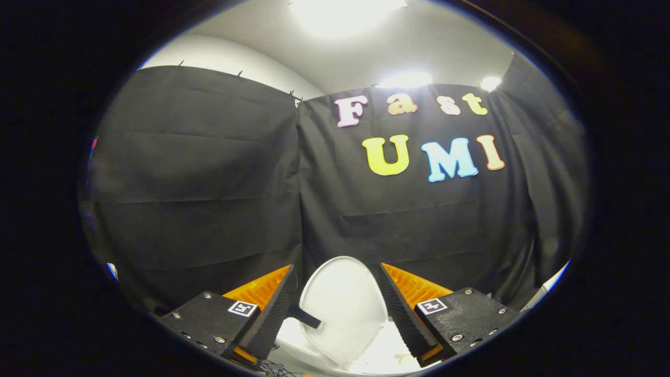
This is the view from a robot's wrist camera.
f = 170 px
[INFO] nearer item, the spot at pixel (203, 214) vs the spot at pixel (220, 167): spot at pixel (203, 214)
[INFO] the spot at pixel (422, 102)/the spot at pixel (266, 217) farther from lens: spot at pixel (422, 102)
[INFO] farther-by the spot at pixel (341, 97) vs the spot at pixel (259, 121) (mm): 311
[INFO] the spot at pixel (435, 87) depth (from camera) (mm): 1088
